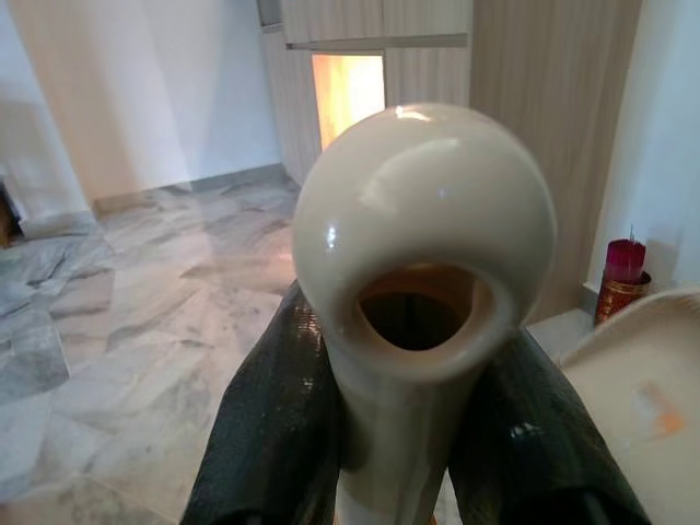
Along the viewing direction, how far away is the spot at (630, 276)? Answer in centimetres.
The z-distance from the camera to the spot at (630, 276) is 102.5 cm.
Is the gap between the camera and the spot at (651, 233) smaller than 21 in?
No.
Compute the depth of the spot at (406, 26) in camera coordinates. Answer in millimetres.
The range from the camera to the spot at (406, 26) is 1050 mm.
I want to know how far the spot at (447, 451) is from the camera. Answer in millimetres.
The spot at (447, 451) lies at roughly 72 mm from the camera.
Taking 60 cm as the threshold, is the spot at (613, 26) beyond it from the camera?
Yes.
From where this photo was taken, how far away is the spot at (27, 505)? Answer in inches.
The spot at (27, 505) has a depth from the camera of 35.7 in.
